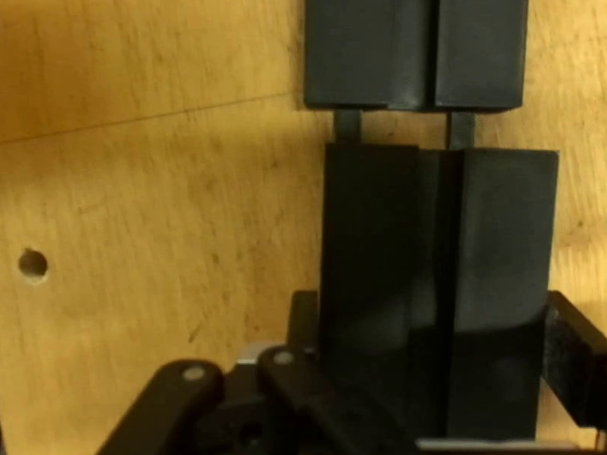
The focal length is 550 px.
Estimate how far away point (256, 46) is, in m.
0.17
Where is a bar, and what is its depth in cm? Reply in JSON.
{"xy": [508, 233], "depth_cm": 14.5}
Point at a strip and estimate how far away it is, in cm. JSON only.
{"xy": [481, 37], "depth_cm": 15.0}
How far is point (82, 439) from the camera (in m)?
0.19
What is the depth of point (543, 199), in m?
0.14
